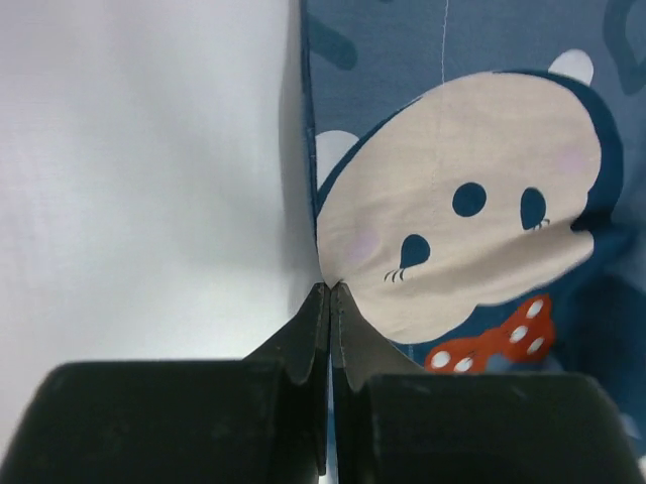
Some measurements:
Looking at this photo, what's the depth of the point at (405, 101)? 5.3 in
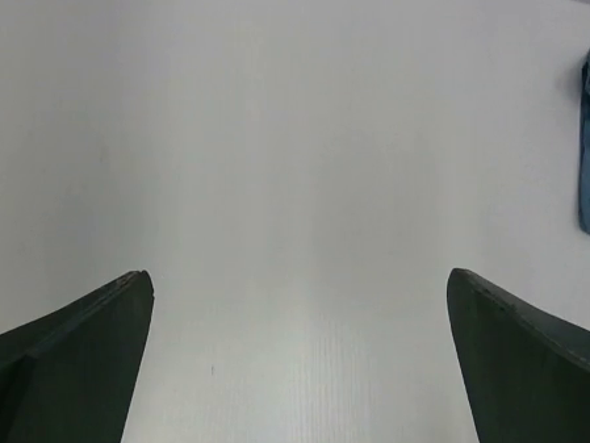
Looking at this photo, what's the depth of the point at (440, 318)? 19.6 in
